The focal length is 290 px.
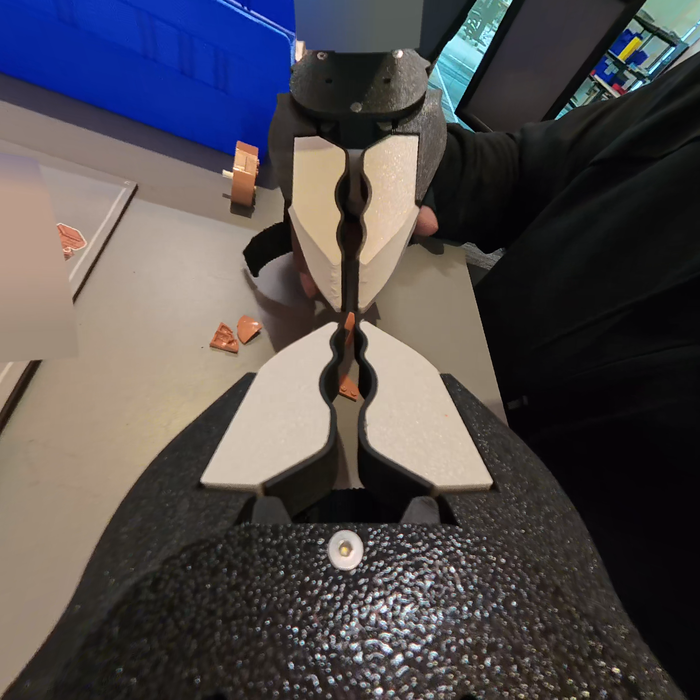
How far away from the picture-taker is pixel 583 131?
291 mm

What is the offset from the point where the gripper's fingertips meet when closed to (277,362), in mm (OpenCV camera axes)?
(-24, 15, -44)

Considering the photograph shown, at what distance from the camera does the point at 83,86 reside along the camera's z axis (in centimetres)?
22.4

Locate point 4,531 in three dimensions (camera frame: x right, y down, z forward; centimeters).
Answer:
(-13.6, 7.2, 11.6)

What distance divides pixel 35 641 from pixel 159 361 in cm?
11.7

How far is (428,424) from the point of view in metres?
0.077

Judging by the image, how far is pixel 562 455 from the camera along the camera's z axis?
0.216m

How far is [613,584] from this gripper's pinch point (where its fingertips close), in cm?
22.2

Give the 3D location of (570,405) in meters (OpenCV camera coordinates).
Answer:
(0.164, 0.041, 0.219)

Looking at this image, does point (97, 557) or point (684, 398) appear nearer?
point (97, 557)

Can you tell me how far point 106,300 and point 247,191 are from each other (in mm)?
130

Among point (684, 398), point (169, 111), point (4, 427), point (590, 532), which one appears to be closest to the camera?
point (4, 427)

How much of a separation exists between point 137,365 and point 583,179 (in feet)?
1.237

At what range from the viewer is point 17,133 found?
199mm

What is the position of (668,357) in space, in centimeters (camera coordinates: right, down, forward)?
(19.0, 0.4, 17.5)

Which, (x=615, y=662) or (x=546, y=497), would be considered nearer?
(x=615, y=662)

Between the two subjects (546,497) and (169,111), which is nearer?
(546,497)

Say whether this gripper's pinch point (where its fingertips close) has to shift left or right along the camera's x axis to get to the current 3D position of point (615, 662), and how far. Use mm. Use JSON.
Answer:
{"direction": "right", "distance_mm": 37}

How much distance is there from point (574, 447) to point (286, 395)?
0.226 meters

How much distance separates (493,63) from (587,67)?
211 millimetres

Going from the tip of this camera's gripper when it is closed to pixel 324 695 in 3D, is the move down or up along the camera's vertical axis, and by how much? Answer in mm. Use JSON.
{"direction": "down", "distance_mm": 53}

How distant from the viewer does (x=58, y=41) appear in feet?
0.657

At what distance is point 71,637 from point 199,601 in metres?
0.019

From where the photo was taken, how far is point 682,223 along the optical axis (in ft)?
0.622

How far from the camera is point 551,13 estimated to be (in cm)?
61.6

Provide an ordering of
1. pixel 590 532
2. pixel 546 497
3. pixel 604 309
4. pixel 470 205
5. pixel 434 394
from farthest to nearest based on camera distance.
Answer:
pixel 470 205
pixel 604 309
pixel 590 532
pixel 434 394
pixel 546 497

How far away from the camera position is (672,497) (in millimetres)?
161
